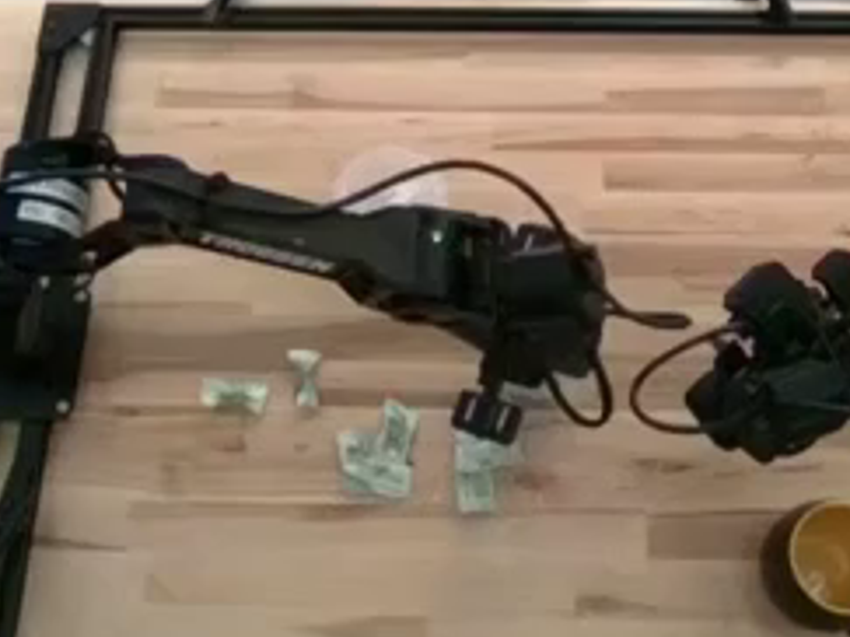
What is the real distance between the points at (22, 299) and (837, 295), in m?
0.634
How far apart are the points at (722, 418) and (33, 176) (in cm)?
53.4
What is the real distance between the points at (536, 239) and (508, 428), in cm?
15.6
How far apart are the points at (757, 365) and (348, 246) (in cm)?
36.1
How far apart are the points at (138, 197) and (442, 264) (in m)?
0.205
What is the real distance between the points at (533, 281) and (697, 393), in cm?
19.1
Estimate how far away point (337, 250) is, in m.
0.738
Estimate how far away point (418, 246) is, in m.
0.761
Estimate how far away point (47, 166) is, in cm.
70.7
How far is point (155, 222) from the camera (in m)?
0.680
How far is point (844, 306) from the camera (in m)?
0.907
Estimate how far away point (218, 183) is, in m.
0.710
